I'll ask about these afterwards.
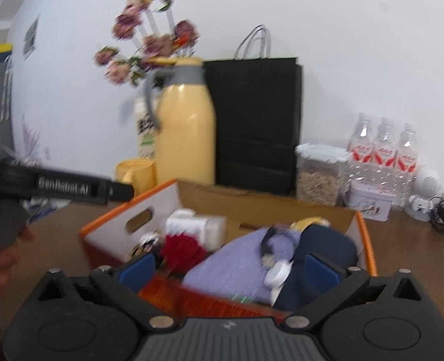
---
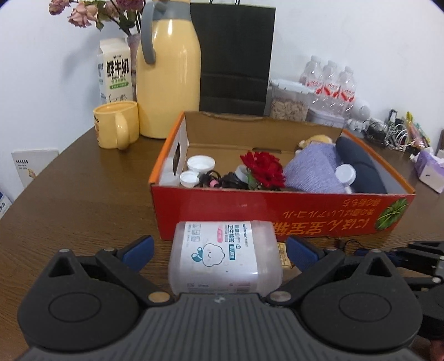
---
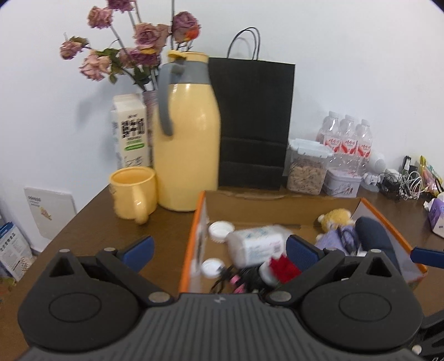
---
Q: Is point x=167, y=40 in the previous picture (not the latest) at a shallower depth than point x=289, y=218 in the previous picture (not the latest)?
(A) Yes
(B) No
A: B
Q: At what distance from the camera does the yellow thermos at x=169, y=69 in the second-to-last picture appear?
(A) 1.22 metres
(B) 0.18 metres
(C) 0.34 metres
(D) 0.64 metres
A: C
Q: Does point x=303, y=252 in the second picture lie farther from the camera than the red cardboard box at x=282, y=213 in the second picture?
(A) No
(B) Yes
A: A
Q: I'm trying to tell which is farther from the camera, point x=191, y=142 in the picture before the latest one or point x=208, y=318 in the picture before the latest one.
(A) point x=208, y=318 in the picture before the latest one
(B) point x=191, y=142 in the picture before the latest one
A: B
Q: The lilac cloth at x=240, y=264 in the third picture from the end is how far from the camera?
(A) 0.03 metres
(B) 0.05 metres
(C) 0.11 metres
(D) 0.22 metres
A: D
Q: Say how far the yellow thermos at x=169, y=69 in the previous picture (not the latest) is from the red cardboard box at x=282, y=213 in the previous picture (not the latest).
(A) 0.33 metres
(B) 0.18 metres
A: A
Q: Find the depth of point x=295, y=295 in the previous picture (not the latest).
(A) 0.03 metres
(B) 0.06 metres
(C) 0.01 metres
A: B
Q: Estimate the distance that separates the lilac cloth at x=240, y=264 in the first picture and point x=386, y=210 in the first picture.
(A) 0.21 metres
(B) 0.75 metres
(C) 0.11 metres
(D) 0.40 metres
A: D
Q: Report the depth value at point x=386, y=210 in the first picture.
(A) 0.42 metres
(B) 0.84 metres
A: A
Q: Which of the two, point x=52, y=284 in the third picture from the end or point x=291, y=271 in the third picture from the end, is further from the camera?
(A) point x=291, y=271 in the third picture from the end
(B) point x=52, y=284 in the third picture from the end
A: A
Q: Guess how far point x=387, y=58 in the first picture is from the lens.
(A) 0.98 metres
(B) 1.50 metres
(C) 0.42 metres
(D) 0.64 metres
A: C
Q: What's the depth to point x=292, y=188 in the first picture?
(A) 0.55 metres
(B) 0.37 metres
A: A
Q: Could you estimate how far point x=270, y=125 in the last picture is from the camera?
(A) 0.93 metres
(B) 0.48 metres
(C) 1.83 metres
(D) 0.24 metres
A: B
